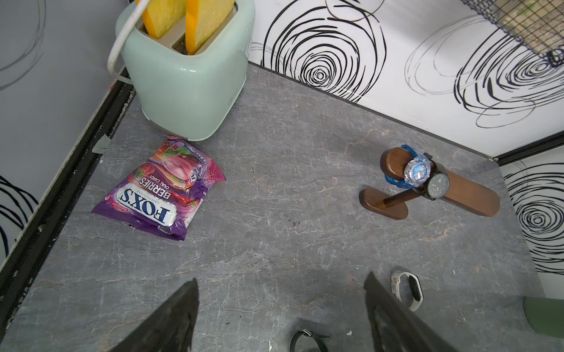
You're trying to reach the purple candy bag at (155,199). Move left or right?
left
How far in front of the end effector tip, along its axis, is the purple candy bag?
180 mm
